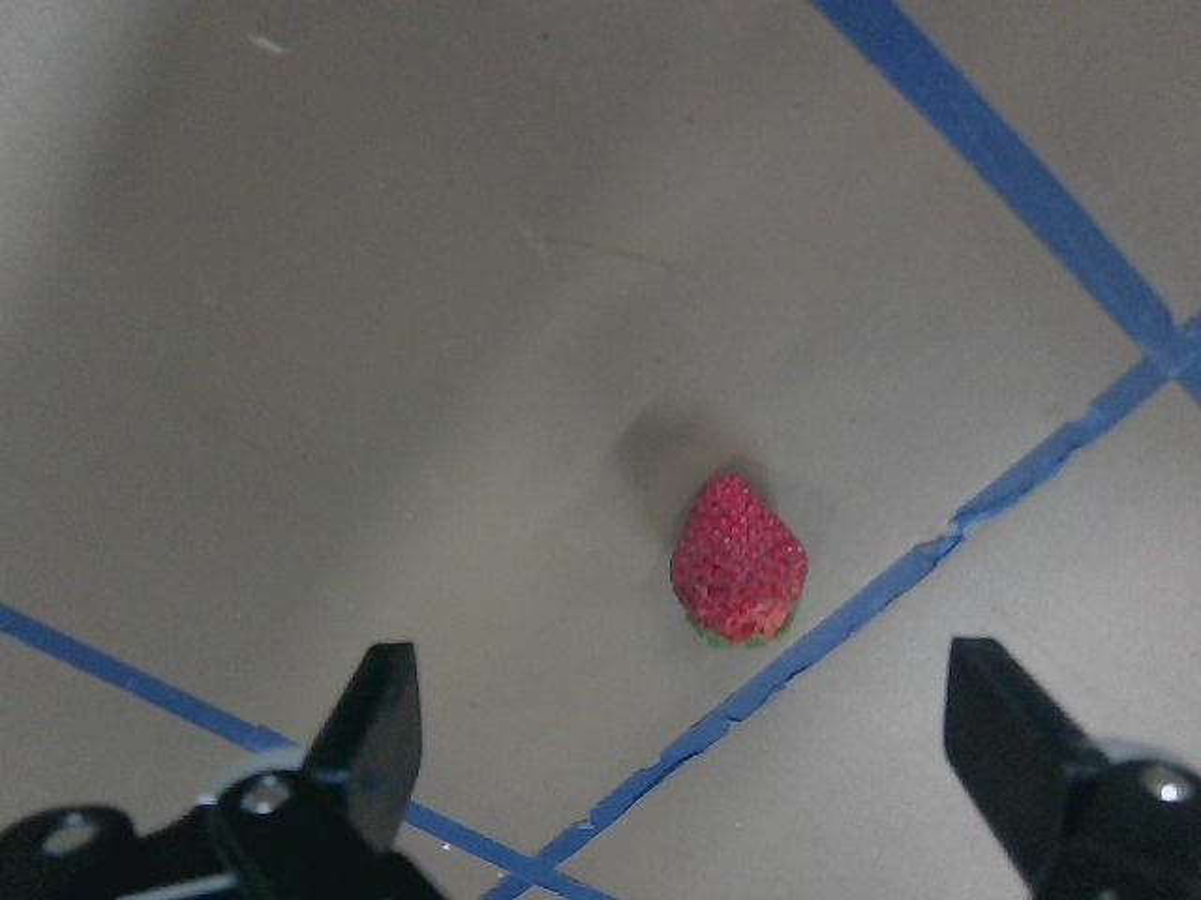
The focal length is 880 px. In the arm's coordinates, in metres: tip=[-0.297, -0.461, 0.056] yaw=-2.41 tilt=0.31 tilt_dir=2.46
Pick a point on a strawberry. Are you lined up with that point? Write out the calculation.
Strawberry: pixel (740, 567)
Going straight down, the gripper lands at: (654, 485)
Offset right in the image ≈ 0.017 m
Offset up in the image ≈ -0.007 m
Image right, in the arm's axes = (cos(yaw), sin(yaw)) = (cos(-2.41), sin(-2.41)) = (-0.744, -0.668)
Image up, in the arm's axes = (-sin(yaw), cos(yaw)) = (0.668, -0.744)
Move = offset right × image right + offset up × image up = 0.017 × (-0.744, -0.668) + (-0.007) × (0.668, -0.744) = (-0.017, -0.006) m
Goal = tip + move = (-0.297, -0.461) + (-0.017, -0.006) = (-0.314, -0.467) m
Distance to move = √((-0.017)² + (-0.006)²) = 0.018 m
Lined up (within 0.02 m)? 0.018 < 0.02, so yes
